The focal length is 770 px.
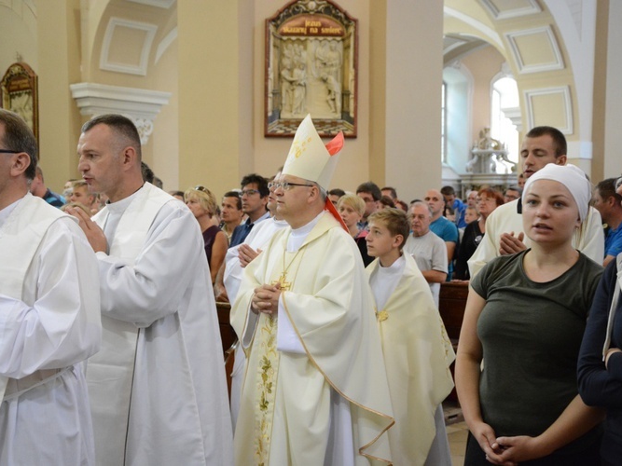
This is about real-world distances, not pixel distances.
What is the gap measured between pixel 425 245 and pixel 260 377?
3.12 metres

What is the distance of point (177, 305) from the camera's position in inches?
120

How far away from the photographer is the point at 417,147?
952cm

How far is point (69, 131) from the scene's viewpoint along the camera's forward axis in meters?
11.5

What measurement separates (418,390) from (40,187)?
2.98 meters

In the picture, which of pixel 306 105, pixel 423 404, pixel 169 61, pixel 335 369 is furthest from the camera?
pixel 169 61

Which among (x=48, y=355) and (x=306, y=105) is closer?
(x=48, y=355)

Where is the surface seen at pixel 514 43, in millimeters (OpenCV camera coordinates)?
(3504, -3272, 13365)

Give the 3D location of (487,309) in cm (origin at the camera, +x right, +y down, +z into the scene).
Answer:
(61, 27, 269)

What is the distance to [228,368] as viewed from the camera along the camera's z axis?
4.97 m

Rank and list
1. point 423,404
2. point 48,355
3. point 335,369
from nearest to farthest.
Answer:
point 48,355
point 335,369
point 423,404

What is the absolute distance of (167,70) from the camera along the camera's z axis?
14.0 metres

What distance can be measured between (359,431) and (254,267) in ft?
3.21

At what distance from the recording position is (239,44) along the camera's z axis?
28.5 feet

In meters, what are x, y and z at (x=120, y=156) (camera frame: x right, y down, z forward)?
(-0.77, -0.31, 3.12)

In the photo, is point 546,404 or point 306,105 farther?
point 306,105

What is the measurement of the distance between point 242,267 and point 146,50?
825 centimetres

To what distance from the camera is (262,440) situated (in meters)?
3.53

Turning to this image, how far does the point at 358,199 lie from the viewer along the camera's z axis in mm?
5977

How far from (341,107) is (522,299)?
21.8 feet

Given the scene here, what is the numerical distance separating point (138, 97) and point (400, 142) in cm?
466

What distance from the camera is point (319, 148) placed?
3.73 meters

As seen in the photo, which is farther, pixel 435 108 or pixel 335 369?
pixel 435 108
